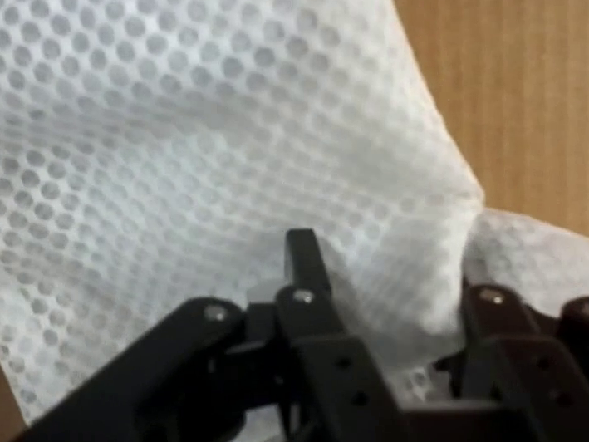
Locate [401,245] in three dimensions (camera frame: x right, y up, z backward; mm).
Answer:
(26, -6, -149)

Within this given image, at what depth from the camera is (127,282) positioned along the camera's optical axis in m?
0.17

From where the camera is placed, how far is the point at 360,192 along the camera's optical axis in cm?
15.6

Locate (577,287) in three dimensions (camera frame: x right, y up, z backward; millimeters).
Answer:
(67, -16, -150)

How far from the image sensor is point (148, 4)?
14.3 cm

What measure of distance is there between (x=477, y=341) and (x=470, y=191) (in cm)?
4.6

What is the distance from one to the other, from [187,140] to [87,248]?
45 mm

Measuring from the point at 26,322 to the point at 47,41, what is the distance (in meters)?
0.08

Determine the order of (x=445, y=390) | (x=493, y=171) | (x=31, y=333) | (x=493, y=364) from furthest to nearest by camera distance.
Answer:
(x=493, y=171)
(x=31, y=333)
(x=445, y=390)
(x=493, y=364)

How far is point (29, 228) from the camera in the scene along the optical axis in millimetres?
169

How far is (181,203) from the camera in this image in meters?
0.16

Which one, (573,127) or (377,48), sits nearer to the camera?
(377,48)

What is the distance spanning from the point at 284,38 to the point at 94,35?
4.6cm

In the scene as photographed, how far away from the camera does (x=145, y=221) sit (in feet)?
0.55

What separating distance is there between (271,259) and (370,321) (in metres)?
0.03

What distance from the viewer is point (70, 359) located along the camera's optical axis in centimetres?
17.9

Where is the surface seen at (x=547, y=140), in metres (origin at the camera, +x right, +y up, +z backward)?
(0.079, 0.025, -0.197)

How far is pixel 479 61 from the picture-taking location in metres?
0.19

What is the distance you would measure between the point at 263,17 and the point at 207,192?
0.05 metres

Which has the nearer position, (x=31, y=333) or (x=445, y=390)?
(x=445, y=390)

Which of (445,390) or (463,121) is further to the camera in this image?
(463,121)

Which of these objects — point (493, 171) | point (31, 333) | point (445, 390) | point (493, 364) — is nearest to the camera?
point (493, 364)

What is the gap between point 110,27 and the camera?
0.470 feet
